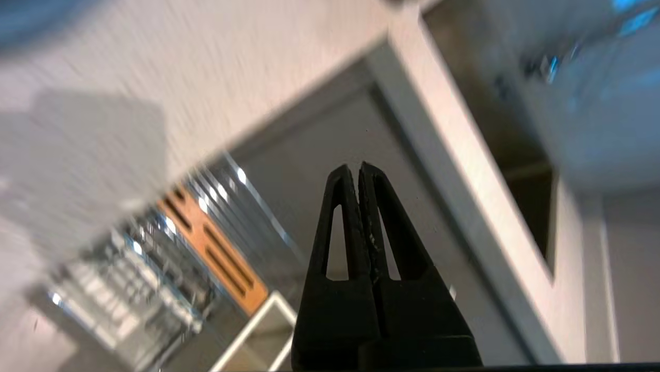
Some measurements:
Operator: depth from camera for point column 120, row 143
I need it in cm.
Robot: Roughly 19.0 centimeters
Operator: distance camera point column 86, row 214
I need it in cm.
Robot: Roughly 17.0 centimeters
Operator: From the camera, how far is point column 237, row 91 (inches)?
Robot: Roughly 10.2 inches
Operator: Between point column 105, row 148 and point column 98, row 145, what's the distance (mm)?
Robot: Roughly 3 millimeters
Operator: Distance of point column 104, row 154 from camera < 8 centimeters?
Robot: Nope
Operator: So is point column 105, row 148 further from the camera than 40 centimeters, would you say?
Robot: Nope
